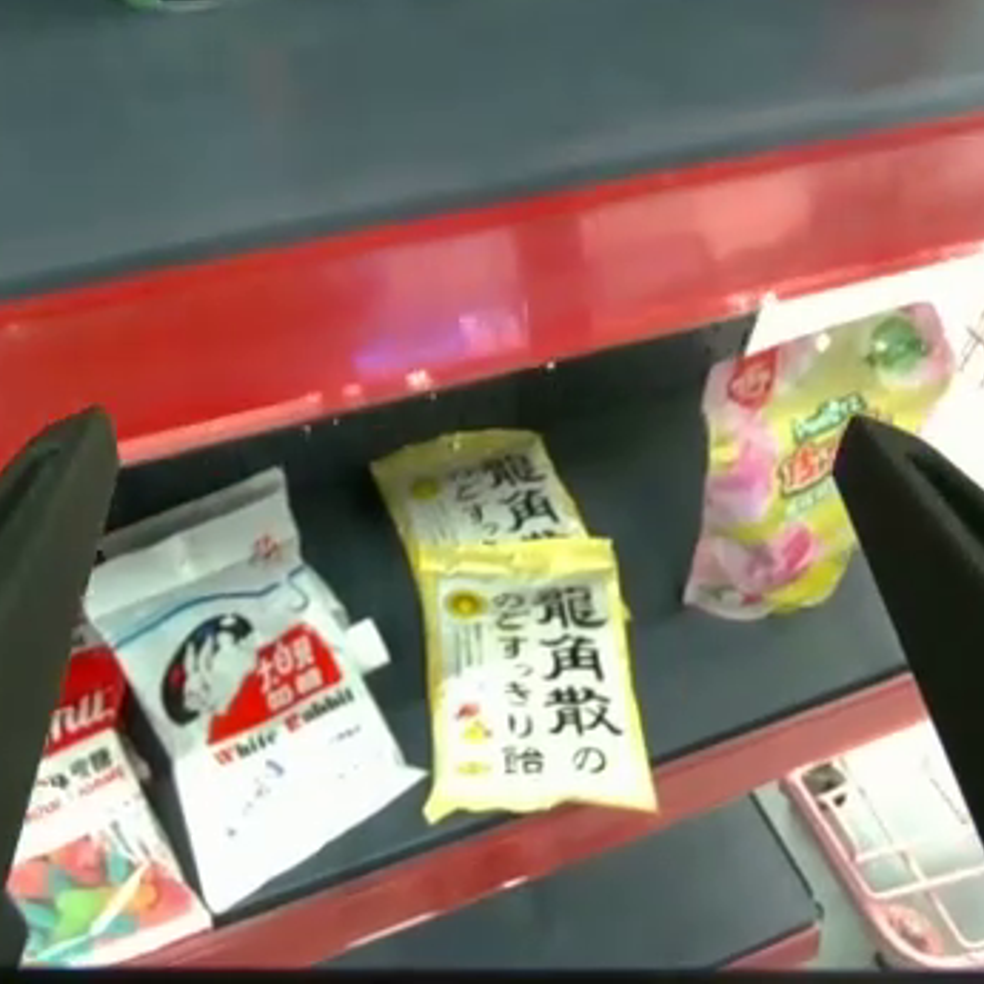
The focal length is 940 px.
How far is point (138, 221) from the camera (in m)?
0.210
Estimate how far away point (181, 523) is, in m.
0.608
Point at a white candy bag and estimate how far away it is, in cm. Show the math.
Location: (215, 611)
Endpoints: (155, 728), (344, 642)
Size in the image = sqrt((344 - 155)**2 + (728 - 642)**2) = 208 px
True size ~ 11.8 cm
Distance = focal length * true size / size in the image = 940 * 11.8 / 208 = 53.3 cm
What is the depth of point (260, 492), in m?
0.639
